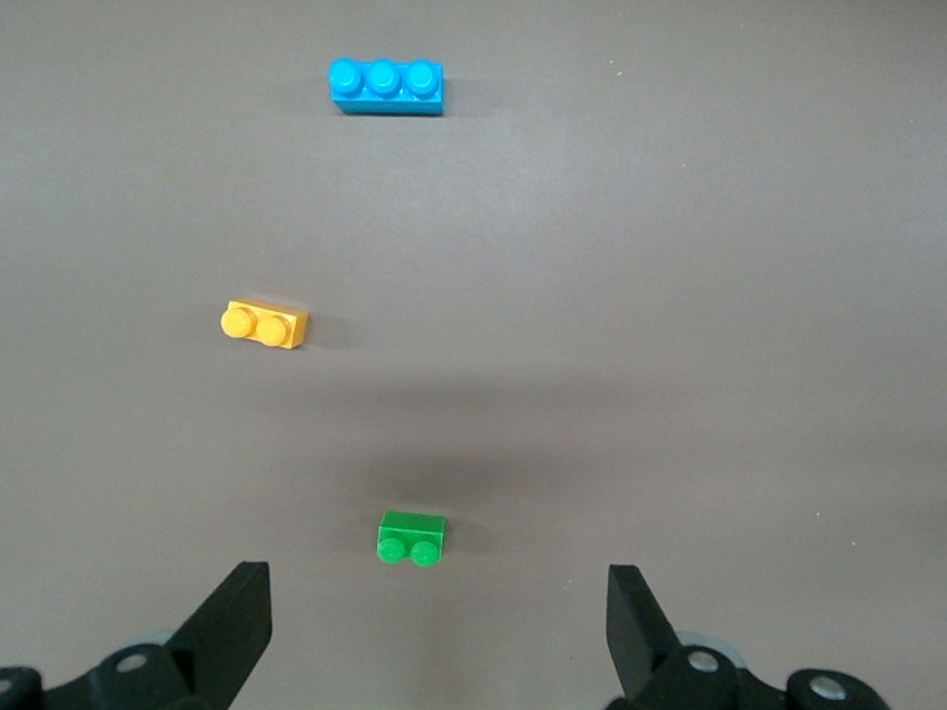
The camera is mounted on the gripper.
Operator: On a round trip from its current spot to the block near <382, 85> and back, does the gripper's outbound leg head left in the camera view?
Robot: yes
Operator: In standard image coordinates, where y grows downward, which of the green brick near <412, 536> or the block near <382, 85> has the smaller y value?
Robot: the block
